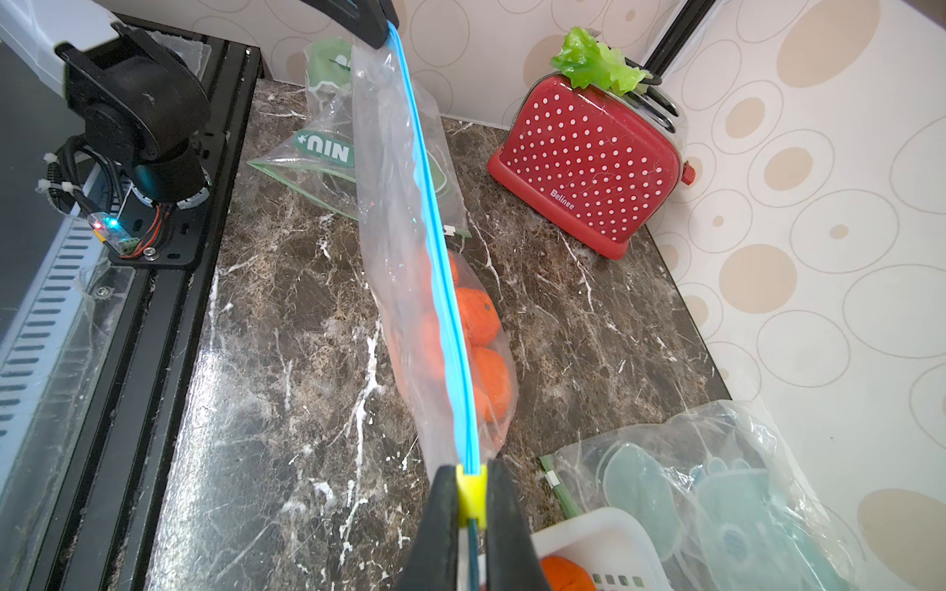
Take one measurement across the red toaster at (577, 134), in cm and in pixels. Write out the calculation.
True size ~ 23.9 cm
Opposite edges: (527, 97), (664, 199)
Apparent size = sqrt((664 - 527)**2 + (199 - 97)**2) = 171 px
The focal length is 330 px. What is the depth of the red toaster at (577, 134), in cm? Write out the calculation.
Distance from the camera = focal length * true size / apparent size = 330 * 23.9 / 171 = 46.1 cm
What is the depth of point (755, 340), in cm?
53.5
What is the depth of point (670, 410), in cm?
47.4
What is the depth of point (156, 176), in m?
0.33
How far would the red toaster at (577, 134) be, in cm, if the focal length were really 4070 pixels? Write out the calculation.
Distance from the camera = focal length * true size / apparent size = 4070 * 23.9 / 171 = 568.8 cm
